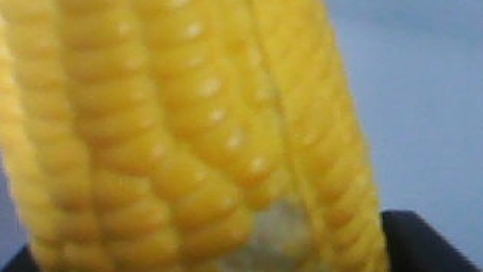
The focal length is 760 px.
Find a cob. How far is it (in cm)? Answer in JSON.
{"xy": [175, 124], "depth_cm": 8.4}
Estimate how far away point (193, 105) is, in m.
0.08
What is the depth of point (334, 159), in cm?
9.3
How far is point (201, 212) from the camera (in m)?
0.09
